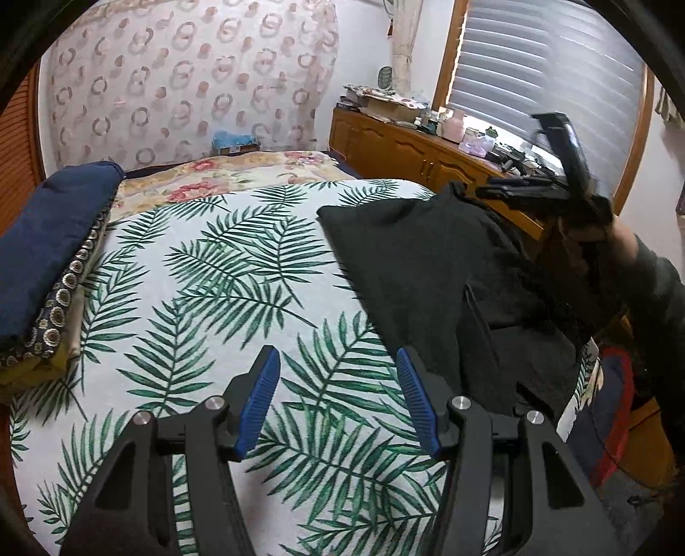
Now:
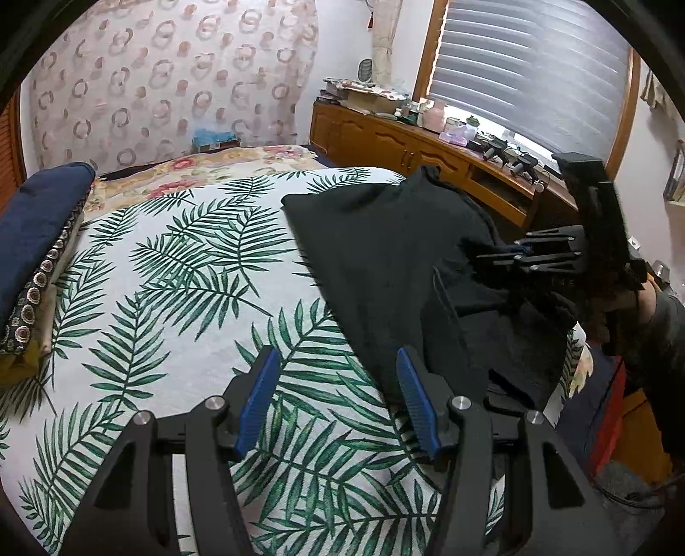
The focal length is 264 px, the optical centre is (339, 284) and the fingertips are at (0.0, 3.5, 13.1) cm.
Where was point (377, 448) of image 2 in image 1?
[416, 452]
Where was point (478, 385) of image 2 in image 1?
[508, 398]
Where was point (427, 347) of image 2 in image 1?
[463, 360]
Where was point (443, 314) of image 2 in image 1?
[477, 330]
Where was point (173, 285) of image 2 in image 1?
[213, 292]
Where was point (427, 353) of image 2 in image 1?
[463, 367]
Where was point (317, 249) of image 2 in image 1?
[355, 263]
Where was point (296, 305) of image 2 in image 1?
[339, 317]
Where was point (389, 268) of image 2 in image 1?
[425, 284]
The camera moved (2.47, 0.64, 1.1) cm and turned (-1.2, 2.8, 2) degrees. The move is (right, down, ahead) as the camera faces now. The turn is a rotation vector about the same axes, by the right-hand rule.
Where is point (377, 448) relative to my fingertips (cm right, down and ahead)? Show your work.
In image 1: (416, 452)
Lens distortion: too large to triangulate
Estimated depth ≈ 13.8 cm
Right of the camera ≈ 2.3 cm
Down from the camera ≈ 10.0 cm
Offset = (right, down, depth) - fingertips = (2.3, 10.0, 13.8) - (0.0, 3.5, 13.1) = (2.3, 6.5, 0.7) cm
Would the fingertips close on that exact spot? no
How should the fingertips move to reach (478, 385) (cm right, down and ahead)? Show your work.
In image 1: (508, 398)
Lens distortion: too large to triangulate
Estimated depth ≈ 15.0 cm
Right of the camera ≈ 9.3 cm
Down from the camera ≈ 6.8 cm
Offset = (right, down, depth) - fingertips = (9.3, 6.8, 15.0) - (0.0, 3.5, 13.1) = (9.3, 3.3, 1.9) cm
Would the fingertips close on that exact spot? no
